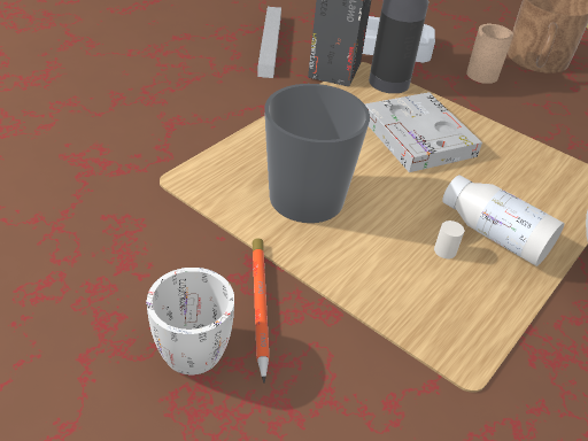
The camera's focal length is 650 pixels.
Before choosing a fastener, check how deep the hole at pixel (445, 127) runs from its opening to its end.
0.5 centimeters.
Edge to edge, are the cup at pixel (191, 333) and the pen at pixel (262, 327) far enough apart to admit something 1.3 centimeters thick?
Yes.
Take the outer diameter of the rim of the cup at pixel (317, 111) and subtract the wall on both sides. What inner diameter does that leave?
8.3 centimeters.
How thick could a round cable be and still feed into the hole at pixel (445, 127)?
2.5 centimeters.
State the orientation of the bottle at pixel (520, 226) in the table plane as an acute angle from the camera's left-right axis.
43 degrees.
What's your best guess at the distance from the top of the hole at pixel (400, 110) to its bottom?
0.5 centimeters.
